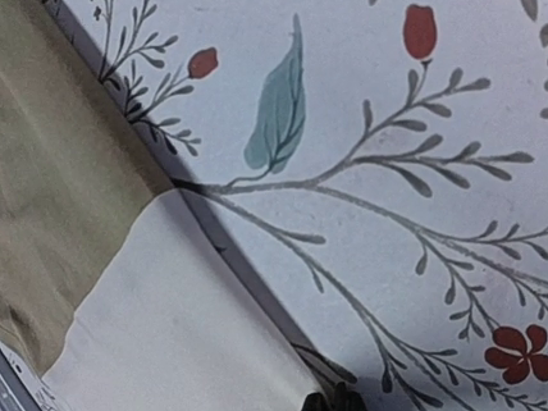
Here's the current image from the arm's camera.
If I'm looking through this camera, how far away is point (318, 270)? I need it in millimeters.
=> 90
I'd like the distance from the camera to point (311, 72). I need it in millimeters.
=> 80
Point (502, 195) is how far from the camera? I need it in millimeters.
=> 66
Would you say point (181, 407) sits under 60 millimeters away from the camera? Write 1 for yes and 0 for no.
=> 0
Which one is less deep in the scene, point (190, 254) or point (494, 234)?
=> point (494, 234)
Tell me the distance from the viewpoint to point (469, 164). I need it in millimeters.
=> 68
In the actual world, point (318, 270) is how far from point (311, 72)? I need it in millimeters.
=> 40
